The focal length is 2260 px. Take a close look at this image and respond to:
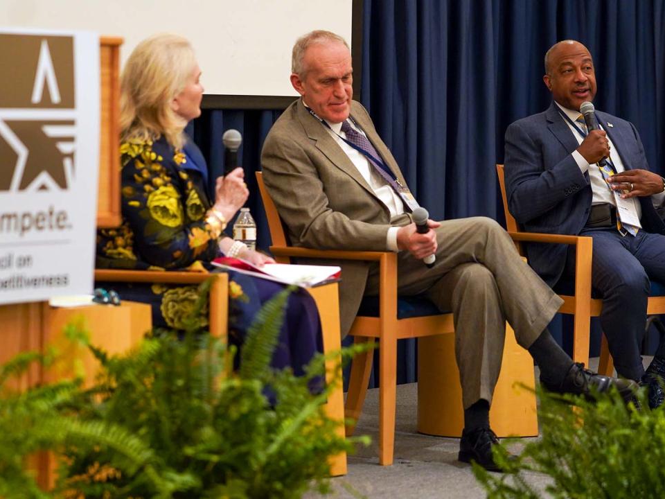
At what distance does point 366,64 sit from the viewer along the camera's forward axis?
8.85 m

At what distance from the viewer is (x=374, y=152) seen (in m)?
7.18

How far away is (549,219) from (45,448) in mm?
5145

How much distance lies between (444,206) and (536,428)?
260cm

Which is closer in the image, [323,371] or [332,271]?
[323,371]

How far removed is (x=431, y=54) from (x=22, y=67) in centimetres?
620

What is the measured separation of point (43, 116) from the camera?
3246mm

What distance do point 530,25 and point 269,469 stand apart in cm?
748

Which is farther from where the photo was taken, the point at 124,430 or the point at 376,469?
the point at 376,469

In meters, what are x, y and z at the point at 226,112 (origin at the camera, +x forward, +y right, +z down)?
(8.05, -0.38, -0.49)

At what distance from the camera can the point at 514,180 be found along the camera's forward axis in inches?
313

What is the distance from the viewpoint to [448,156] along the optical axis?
9659 millimetres

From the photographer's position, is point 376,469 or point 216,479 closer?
point 216,479

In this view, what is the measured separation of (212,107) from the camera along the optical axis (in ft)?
25.4

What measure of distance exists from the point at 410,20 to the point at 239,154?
4.22ft

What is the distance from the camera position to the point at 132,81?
5.32 metres

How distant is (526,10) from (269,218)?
3663mm

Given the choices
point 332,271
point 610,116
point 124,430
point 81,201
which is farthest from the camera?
point 610,116

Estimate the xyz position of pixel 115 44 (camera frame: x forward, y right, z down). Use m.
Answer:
(3.51, -0.34, -0.32)

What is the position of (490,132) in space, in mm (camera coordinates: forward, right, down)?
(9762, 683, -507)

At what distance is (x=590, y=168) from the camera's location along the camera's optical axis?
815 centimetres

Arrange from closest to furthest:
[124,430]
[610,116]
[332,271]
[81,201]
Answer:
[124,430] → [81,201] → [332,271] → [610,116]

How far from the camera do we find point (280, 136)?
6.75 metres
